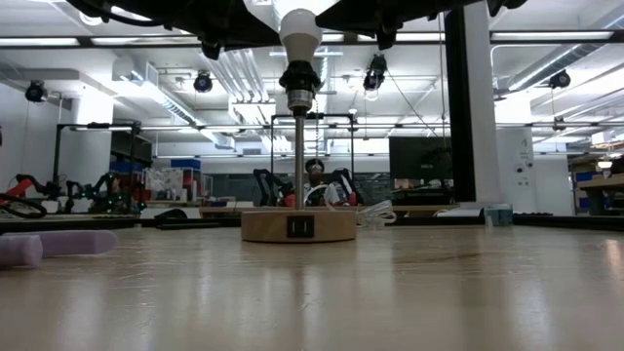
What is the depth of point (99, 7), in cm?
34.7
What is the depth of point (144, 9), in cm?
36.9
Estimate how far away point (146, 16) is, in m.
0.38
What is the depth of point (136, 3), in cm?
36.3
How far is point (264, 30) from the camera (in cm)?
41.6
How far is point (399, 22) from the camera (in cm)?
38.9
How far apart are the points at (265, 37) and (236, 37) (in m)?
0.04
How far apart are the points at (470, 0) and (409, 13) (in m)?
0.07
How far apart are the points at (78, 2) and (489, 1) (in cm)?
48.1
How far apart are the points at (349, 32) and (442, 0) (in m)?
0.11
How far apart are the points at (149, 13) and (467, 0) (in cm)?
36.9
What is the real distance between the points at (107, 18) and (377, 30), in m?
0.35
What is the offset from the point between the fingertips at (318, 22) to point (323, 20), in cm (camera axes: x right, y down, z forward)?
0.6, 0.1, -0.8
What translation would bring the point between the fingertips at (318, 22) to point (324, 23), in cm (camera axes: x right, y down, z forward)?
0.7, 0.5, -0.8
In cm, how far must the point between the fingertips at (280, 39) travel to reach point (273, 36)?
1.3
